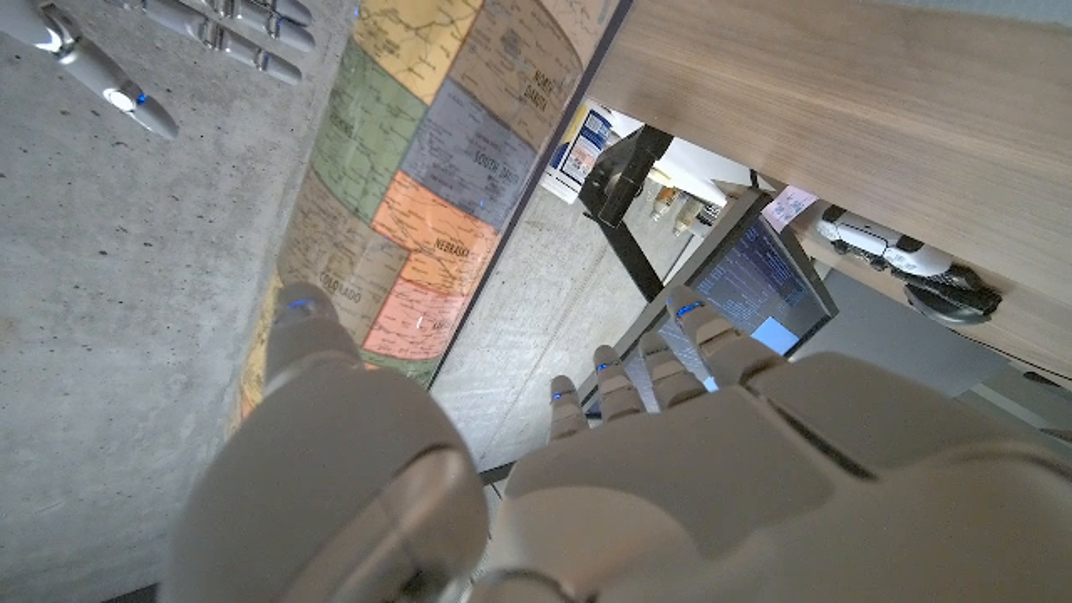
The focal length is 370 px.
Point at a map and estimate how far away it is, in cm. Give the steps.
Location: (374, 114)
Endpoints: (330, 189), (387, 74)
Size in pixels = √((387 − 330)² + (189 − 74)²) = 128 px
Real size ≈ 5.8 cm
Distance = focal length × real size ÷ size in pixels = 370 × 5.8 ÷ 128 = 16.8 cm
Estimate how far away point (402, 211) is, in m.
0.184
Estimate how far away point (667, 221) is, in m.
1.615
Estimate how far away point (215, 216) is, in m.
0.704
